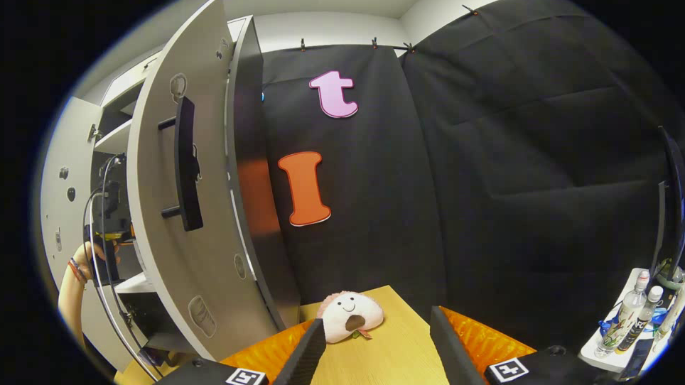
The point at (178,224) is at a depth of 21.0 centimeters.
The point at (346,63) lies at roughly 105.7 centimeters from the camera.
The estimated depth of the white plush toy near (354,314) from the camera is 59.3 centimeters.
